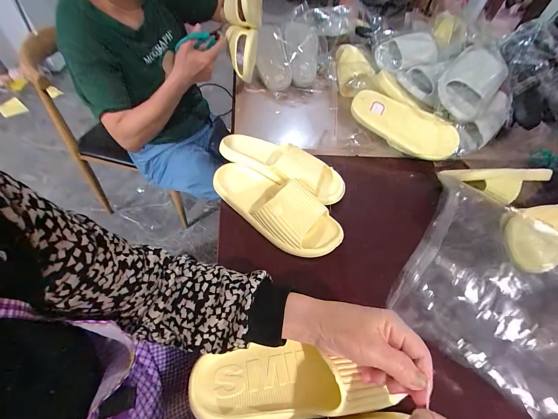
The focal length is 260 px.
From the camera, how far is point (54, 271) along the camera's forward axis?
216mm

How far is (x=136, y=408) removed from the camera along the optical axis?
0.375 meters

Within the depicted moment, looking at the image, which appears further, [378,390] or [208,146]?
[208,146]

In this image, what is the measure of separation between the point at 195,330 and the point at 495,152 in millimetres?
816

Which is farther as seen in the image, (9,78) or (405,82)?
(9,78)

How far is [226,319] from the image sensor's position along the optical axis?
29.1cm

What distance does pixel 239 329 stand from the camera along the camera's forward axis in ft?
0.902

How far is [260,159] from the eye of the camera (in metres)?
0.515

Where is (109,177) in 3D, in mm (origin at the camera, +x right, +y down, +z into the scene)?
(-957, -182, 1444)

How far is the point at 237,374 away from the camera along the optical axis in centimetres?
29.7

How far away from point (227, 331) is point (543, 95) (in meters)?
0.852

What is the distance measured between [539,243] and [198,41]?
2.391 feet

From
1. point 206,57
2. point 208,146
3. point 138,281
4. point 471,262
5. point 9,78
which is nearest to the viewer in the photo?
point 138,281

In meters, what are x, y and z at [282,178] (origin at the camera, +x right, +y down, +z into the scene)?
(0.006, -0.058, 0.477)

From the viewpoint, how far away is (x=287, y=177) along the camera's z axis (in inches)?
18.42

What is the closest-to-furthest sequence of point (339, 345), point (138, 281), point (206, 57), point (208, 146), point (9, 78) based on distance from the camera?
point (339, 345) < point (138, 281) < point (206, 57) < point (208, 146) < point (9, 78)

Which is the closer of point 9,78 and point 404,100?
point 404,100

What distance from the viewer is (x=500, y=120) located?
24.13 inches

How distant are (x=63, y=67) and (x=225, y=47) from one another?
1972 millimetres

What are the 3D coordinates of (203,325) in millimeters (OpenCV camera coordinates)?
(-85, 131, 289)

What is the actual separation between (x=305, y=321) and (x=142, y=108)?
2.093 feet

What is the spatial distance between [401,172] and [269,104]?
379 millimetres

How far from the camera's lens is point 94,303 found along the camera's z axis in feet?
0.851
